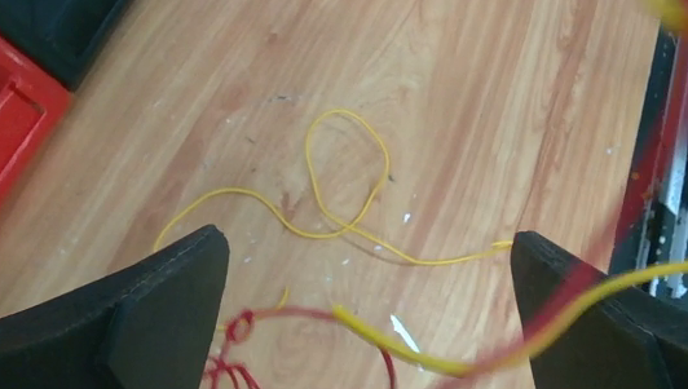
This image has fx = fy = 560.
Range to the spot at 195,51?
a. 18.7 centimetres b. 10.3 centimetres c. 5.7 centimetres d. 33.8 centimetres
d.
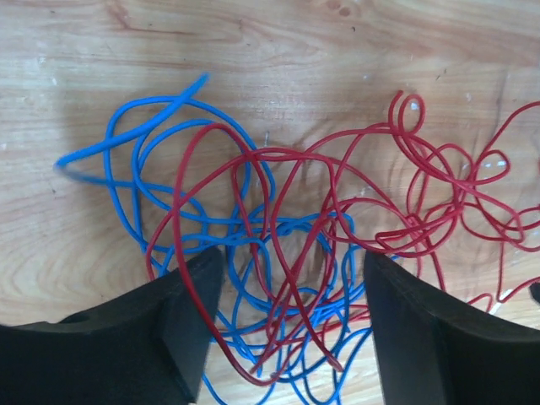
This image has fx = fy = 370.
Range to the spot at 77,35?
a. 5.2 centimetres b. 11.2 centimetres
b.
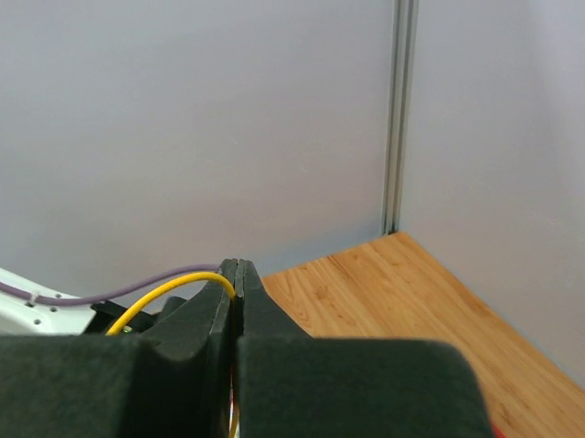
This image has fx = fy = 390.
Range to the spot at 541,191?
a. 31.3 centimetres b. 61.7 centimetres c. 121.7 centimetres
b.
